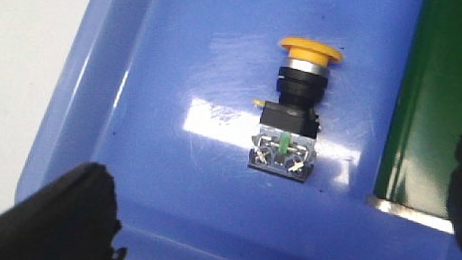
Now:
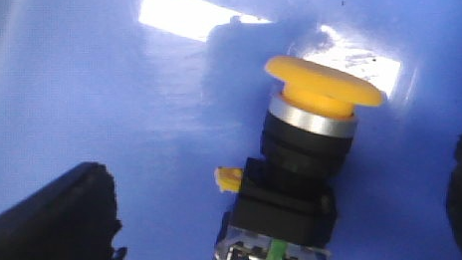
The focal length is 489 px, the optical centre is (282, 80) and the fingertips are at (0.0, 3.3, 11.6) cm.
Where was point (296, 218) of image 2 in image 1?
[295, 119]
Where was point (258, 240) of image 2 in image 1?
[275, 132]
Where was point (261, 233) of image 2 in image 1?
[276, 128]
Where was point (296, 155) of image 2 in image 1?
[295, 85]
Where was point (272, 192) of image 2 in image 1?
[282, 106]
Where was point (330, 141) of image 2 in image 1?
[314, 76]
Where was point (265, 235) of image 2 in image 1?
[278, 129]
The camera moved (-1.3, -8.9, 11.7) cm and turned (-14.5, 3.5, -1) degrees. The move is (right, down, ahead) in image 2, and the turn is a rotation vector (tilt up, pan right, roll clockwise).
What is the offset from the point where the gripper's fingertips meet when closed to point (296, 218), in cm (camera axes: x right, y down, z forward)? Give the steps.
Match in image 1: (295, 119)
Lens distortion: small
Corrected for the turn = (295, 119) rotated by (14.5, -3.5, 1) degrees = (265, -6)
Shift in y = -6 - 218 = -224 px
Pixels from centre = -6 - 80 = -86 px
Depth = (focal length × move down - pixels from centre × move ahead) / shift = (489 × (-8.9) - (-86) × 11.7) / (-224) = (-4352.1 - (-1006.2)) / (-224) = -3345.9 / (-224) = 14.9 cm
Right of the camera = (x - centre x) × depth / focal length = (296 - 282) × 14.9 / 489 = 0.4 cm
Down from the camera = (y - centre y) × depth / focal length = (218 - 80) × 14.9 / 489 = 4.2 cm
From the fingertips = (right, down, depth) - fingertips = (0.4, 4.2, 14.9) - (0.0, 3.3, 11.6) = (0.4, 0.9, 3.3) cm
Between the fingers? no
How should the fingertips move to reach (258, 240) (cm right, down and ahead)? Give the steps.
Match in image 1: (275, 132)
Lens distortion: small
Corrected for the turn = (275, 132) rotated by (14.5, -3.5, 1) degrees = (245, 7)
Shift in y = 7 - 240 = -233 px
Pixels from centre = 7 - 80 = -73 px
Depth = (focal length × move down - pixels from centre × move ahead) / shift = (489 × (-8.9) - (-73) × 11.7) / (-233) = (-4352.1 - (-854.1)) / (-233) = -3498 / (-233) = 15.0 cm
Right of the camera = (x - centre x) × depth / focal length = (258 - 282) × 15.0 / 489 = -0.7 cm
Down from the camera = (y - centre y) × depth / focal length = (240 - 80) × 15.0 / 489 = 4.9 cm
From the fingertips = (right, down, depth) - fingertips = (-0.7, 4.9, 15.0) - (0.0, 3.3, 11.6) = (-0.7, 1.6, 3.4) cm
Between the fingers? no
